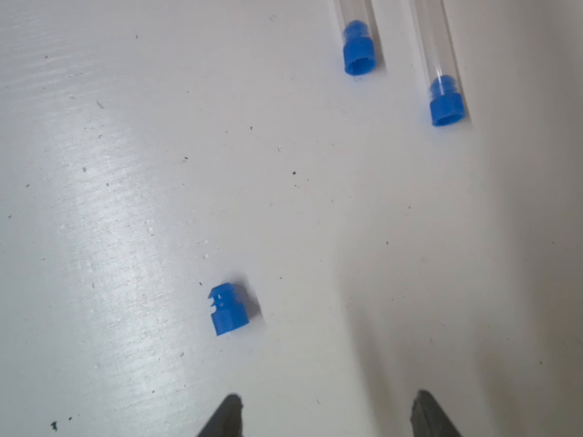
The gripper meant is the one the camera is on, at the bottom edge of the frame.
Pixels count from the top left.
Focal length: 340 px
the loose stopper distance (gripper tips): 7.8 cm
